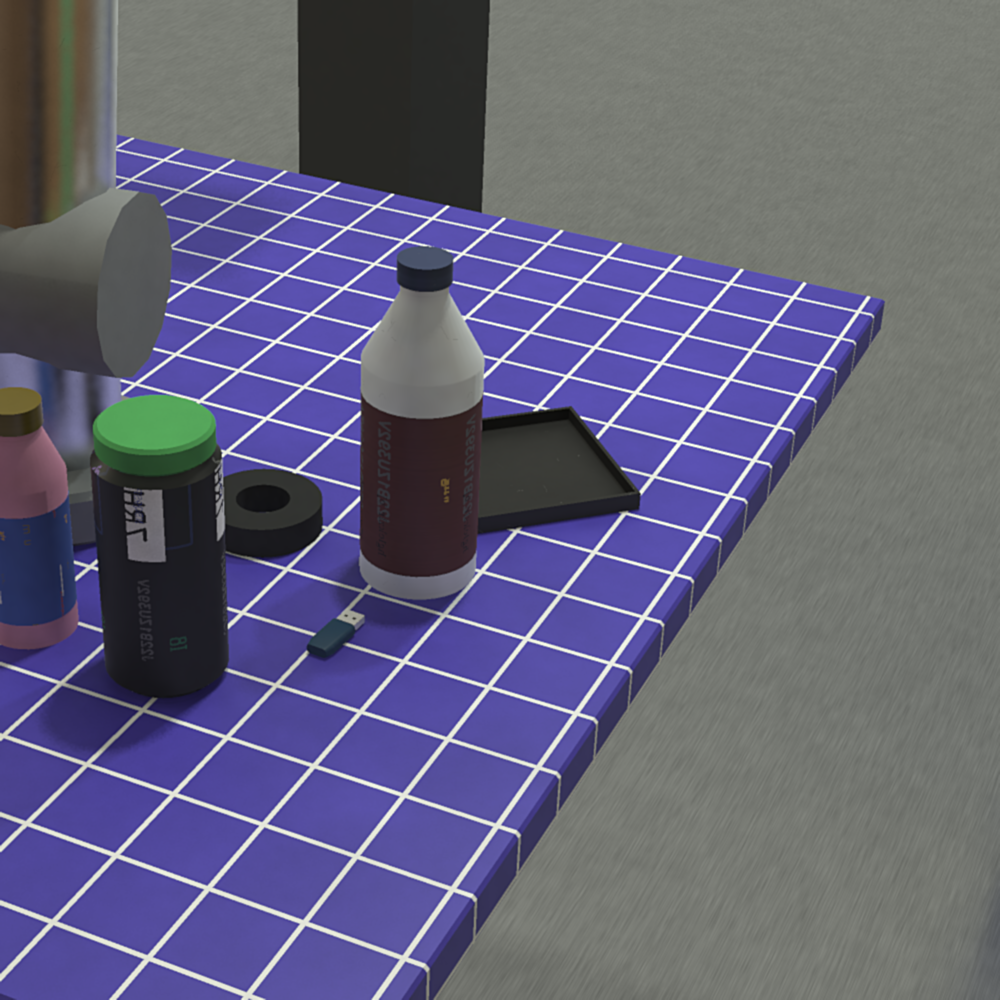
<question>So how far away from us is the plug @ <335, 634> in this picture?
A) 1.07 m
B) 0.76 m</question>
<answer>A</answer>
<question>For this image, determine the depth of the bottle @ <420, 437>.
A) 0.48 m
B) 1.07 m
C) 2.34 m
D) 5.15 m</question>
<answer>B</answer>
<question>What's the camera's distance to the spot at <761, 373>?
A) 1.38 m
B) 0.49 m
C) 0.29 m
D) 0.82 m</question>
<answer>A</answer>
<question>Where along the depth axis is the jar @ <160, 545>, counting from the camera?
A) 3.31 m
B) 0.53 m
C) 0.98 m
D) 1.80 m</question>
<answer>C</answer>
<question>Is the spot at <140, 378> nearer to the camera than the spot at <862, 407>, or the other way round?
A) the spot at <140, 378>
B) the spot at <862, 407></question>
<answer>A</answer>
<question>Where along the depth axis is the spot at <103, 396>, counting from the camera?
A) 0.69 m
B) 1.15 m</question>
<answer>B</answer>
